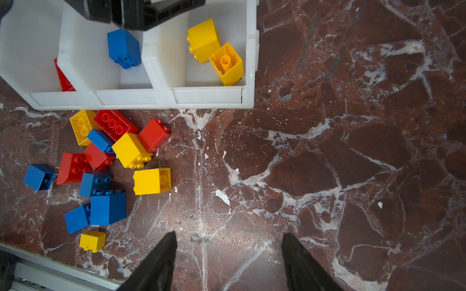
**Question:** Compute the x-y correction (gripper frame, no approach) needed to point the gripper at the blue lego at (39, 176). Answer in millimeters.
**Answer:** left by 318 mm / down by 82 mm

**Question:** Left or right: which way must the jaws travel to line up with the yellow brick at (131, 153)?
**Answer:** left

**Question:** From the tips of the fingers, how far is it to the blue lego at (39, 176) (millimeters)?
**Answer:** about 370 mm

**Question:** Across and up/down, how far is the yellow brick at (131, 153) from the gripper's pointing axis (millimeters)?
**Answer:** left by 134 mm / down by 27 mm

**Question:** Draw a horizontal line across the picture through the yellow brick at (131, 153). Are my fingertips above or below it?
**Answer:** below

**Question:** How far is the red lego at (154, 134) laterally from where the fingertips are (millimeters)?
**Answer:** left by 108 mm

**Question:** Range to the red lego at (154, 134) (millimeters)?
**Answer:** about 250 mm

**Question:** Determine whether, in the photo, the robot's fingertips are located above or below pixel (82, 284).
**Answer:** above

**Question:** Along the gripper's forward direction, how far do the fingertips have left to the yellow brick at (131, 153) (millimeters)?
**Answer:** about 147 mm

